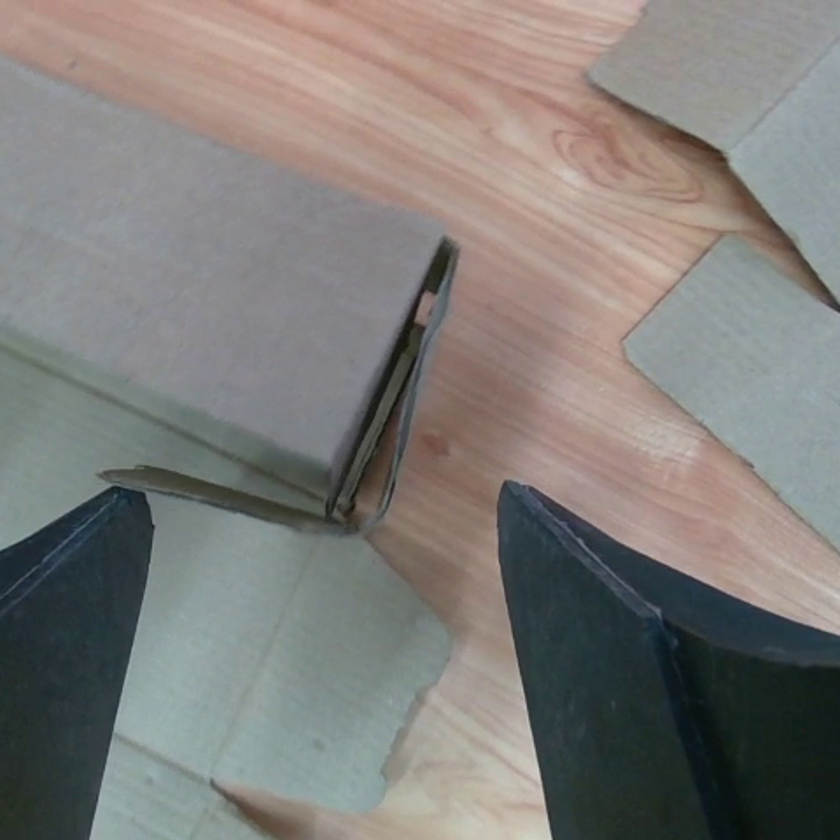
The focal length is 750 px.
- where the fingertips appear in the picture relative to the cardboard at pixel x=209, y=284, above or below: Below.
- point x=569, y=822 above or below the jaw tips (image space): Below.
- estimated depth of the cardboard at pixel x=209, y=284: 5.0 inches.
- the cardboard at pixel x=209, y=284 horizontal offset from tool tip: 0.5 inches left.
